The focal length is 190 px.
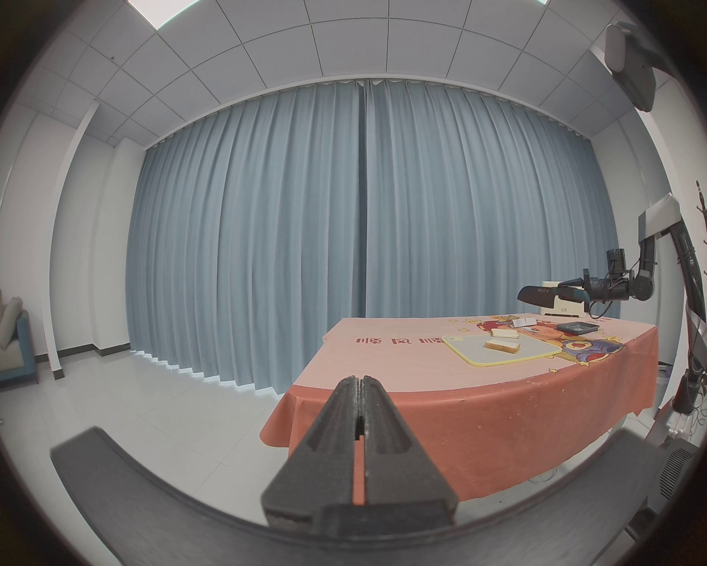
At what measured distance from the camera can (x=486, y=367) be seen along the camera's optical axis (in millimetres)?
285

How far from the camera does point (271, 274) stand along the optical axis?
1328 millimetres

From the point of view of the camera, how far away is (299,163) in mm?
1319

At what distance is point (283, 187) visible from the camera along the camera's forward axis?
1.32m

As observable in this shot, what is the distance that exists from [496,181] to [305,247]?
1.58 metres

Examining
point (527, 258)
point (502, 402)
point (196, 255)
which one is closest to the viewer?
point (502, 402)

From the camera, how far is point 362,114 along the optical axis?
1.31 metres

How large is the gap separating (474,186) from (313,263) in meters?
1.35

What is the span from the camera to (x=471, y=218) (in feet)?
4.04

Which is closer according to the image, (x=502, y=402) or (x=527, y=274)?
(x=502, y=402)

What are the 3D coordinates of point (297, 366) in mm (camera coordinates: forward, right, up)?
(1318, -409, -644)

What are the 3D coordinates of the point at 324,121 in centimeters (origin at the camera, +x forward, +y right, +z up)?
(131.9, -23.6, 134.3)

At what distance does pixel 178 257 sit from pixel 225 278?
2.081 ft

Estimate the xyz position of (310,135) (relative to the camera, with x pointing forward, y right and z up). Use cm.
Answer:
(131.0, -34.5, 119.0)

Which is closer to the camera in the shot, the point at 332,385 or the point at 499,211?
the point at 332,385

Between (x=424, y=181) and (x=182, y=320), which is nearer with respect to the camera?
(x=424, y=181)

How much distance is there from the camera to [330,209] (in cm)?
128.9

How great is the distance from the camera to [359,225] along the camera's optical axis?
129.2 centimetres

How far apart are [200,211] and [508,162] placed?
2.71 m

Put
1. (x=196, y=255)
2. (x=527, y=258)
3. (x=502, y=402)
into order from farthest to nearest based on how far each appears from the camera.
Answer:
(x=196, y=255), (x=527, y=258), (x=502, y=402)

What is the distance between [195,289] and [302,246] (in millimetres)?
1049

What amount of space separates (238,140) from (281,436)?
2.18m

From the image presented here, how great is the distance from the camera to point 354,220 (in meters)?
1.26
